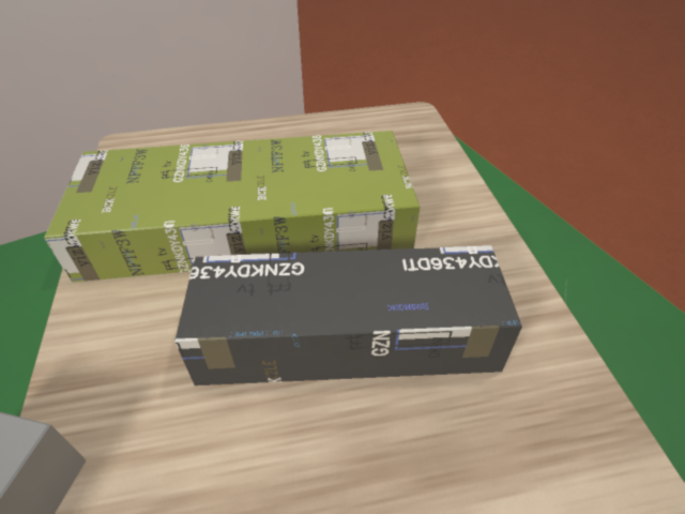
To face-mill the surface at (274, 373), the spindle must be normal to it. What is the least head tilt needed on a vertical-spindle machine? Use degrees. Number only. 90
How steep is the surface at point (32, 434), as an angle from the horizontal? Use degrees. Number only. 1
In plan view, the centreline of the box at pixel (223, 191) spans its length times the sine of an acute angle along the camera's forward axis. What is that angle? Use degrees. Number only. 7
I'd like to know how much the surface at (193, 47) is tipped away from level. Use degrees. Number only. 90
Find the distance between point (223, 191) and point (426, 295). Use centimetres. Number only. 15
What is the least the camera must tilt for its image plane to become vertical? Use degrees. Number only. 46
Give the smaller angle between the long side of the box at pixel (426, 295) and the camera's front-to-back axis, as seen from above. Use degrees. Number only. 88
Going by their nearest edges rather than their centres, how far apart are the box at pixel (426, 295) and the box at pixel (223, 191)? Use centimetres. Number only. 3
